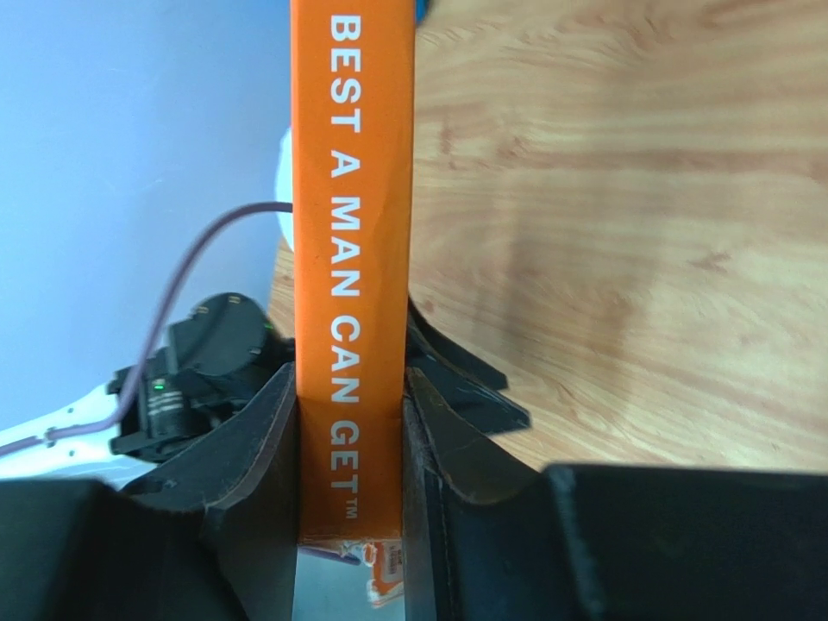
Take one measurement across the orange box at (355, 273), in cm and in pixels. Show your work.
Physical span ≈ 2.2 cm
Edges: (295, 273), (407, 273)
Span in pixels = 407 - 295 = 112 px
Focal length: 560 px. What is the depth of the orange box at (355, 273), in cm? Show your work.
Distance from the camera = focal length × physical span / span in pixels = 560 × 2.2 / 112 = 11.0 cm
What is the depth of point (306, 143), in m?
0.105
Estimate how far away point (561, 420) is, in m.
0.435
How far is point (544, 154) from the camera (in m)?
0.462
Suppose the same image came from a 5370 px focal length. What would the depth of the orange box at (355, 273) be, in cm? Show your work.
Distance from the camera = focal length × physical span / span in pixels = 5370 × 2.2 / 112 = 105.5 cm
